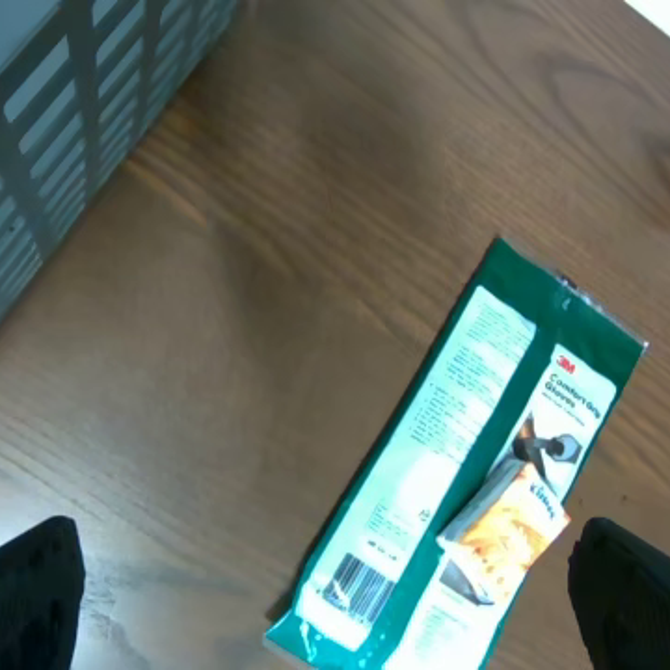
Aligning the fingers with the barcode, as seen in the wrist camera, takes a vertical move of 0.224m down.
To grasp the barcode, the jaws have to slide right.
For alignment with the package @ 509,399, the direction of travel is right.
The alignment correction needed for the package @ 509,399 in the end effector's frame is 0.119m right and 0.144m down.
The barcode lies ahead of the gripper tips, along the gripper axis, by 0.185m.
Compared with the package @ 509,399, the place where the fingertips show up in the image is lower.
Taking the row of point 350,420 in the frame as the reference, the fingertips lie below it.
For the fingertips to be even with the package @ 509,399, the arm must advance 0.275m.
